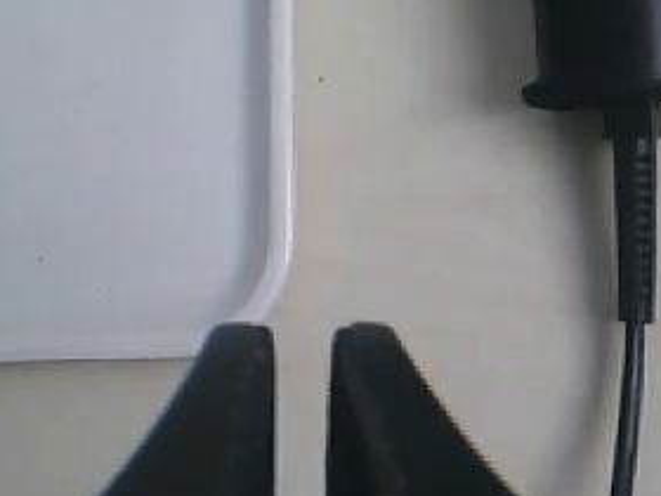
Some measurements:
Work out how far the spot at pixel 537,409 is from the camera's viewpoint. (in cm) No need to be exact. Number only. 29
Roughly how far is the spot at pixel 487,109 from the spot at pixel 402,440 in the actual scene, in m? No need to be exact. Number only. 0.21
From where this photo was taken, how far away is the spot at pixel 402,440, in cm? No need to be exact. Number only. 9
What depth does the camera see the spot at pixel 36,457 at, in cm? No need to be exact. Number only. 35
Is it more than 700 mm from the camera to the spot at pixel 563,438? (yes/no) No.
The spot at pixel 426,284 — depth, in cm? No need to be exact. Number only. 30
